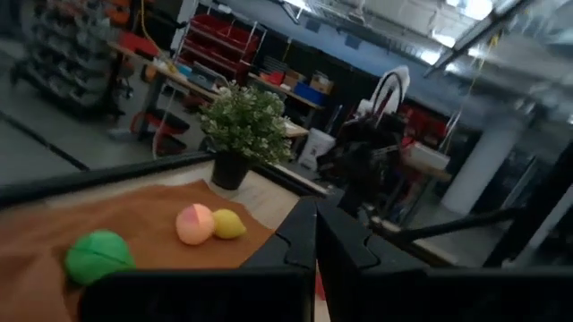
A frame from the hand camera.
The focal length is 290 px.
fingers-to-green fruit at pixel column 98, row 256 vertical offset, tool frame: 11.4 centimetres down
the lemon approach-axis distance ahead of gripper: 27.8 centimetres
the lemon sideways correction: 9.9 centimetres to the left
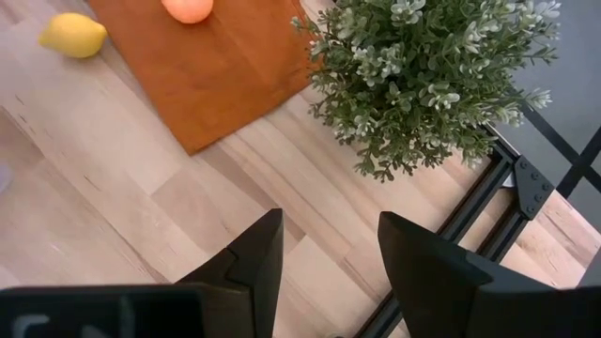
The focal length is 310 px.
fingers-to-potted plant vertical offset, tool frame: 5.4 centimetres up
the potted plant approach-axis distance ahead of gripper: 13.9 centimetres
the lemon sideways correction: 24.3 centimetres to the left
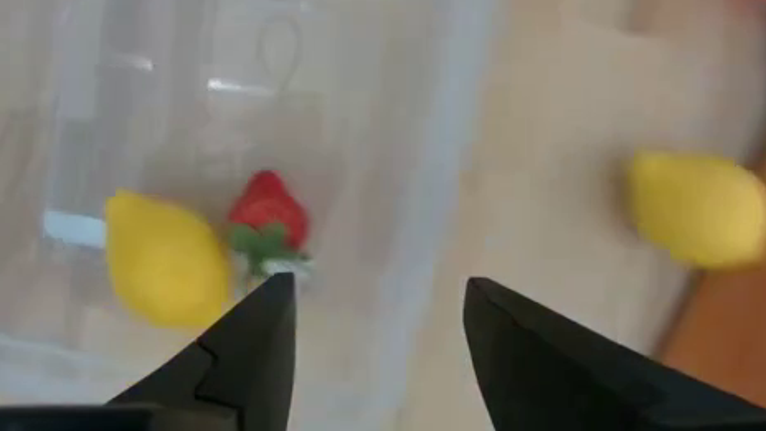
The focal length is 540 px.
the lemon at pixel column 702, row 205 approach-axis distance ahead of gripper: 9.2 centimetres
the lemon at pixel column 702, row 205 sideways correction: 13.2 centimetres to the right
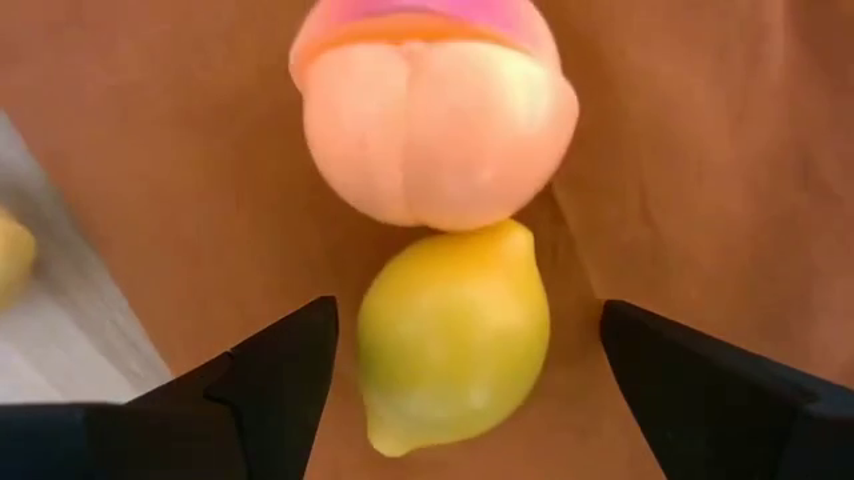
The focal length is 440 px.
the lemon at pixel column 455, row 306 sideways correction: 0.4 centimetres to the left
